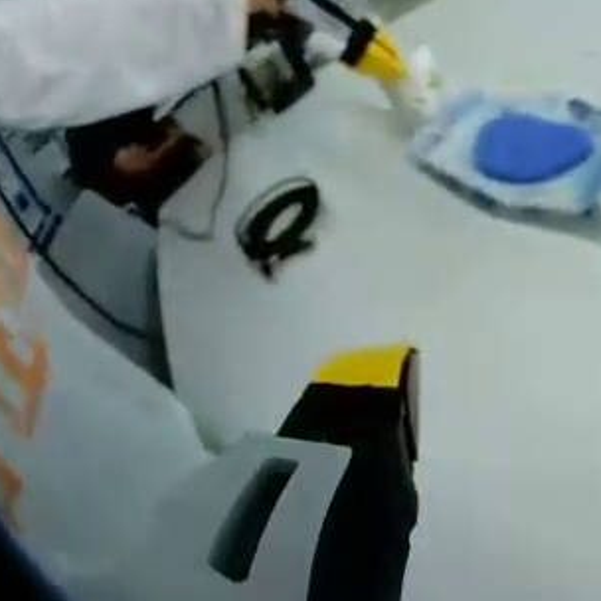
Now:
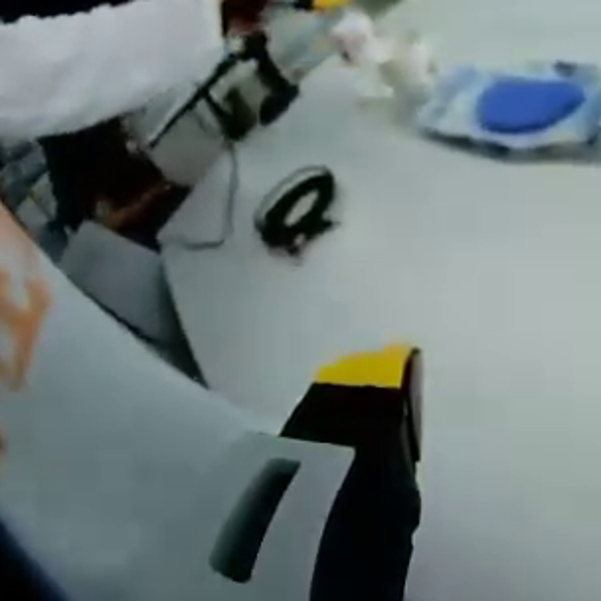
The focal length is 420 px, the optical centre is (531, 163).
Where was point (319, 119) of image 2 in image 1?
[319, 123]
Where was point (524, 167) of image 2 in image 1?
[513, 226]
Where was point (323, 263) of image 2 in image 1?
[295, 286]
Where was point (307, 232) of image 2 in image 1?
[282, 252]
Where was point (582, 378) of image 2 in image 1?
[514, 492]
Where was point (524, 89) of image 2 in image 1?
[528, 129]
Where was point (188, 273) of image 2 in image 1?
[178, 262]
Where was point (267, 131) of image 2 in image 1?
[275, 122]
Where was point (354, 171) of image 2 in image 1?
[341, 191]
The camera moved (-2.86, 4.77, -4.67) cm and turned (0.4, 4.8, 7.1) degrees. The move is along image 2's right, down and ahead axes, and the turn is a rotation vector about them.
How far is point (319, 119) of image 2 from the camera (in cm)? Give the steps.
Same point in image 1: (319, 123)
Lens distortion: too large to triangulate
Depth ≈ 57.1 cm
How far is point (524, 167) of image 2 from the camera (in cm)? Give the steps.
Same point in image 1: (513, 226)
Lens distortion: small
Without the rotation = (513, 226) rotated by (-0.4, -4.8, -7.1) degrees = (486, 233)
Disparity in y = 233 − 167 = 66 px
Pixels from centre = 233 − 163 = 70 px
Depth = (focal length × move down − pixels from centre × move ahead) / disparity = (420 × 4.77 − 70 × (-4.67)) / 66 = (2003.4 − (-326.9)) / 66 = 2330.3 / 66 = 35.3 cm
